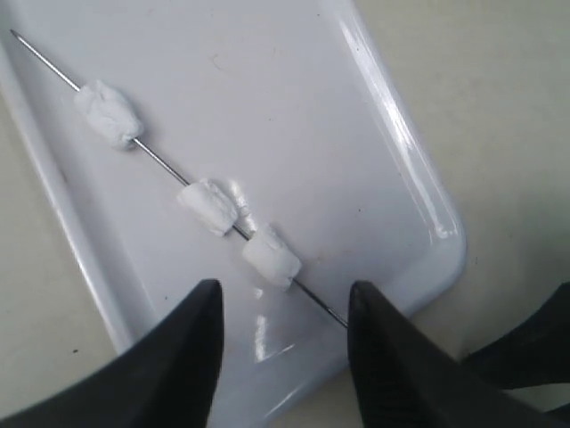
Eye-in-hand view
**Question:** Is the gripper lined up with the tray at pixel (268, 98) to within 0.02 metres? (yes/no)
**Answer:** no

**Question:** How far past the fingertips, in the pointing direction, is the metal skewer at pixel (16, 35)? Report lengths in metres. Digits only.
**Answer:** 0.093

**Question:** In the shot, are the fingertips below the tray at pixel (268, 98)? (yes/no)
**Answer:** yes

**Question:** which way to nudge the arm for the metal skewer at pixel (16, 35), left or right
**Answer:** left

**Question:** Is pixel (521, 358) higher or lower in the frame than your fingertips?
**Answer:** lower

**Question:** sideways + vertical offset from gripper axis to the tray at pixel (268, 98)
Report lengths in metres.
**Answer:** left 0.010, up 0.038

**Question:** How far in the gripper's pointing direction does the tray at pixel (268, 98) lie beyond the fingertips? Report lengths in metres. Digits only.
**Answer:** 0.133

